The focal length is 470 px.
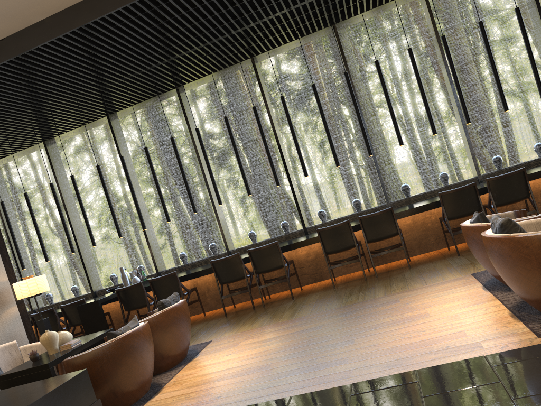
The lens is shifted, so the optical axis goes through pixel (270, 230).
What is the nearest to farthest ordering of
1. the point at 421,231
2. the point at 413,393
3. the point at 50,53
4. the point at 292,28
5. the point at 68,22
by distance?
the point at 413,393 → the point at 68,22 → the point at 50,53 → the point at 421,231 → the point at 292,28

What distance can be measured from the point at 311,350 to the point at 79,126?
7223 millimetres

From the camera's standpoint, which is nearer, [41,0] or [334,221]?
[41,0]

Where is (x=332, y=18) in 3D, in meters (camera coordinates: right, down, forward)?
(1.04, -3.55, 7.84)

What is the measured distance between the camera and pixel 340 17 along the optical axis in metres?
7.62

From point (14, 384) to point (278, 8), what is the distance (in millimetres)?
5738

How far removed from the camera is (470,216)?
656 centimetres

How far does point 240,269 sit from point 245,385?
314cm

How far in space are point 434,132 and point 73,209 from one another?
691 centimetres

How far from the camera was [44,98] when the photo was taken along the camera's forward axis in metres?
7.25

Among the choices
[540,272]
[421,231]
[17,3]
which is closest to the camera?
[540,272]

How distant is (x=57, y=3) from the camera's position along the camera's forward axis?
208 inches

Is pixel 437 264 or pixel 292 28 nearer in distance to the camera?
pixel 437 264

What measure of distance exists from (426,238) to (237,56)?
4521mm

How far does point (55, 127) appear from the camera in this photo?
8.67 metres

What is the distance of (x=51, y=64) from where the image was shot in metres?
6.24

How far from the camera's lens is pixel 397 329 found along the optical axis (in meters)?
3.75

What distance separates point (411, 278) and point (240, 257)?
237cm

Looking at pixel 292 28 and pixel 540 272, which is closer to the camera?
pixel 540 272

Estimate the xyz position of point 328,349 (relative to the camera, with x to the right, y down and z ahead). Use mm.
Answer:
(470, 958, 3768)

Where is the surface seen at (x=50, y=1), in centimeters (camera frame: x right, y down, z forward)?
(-246, -255, 522)

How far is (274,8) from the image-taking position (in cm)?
710

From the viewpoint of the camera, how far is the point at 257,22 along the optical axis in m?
6.98
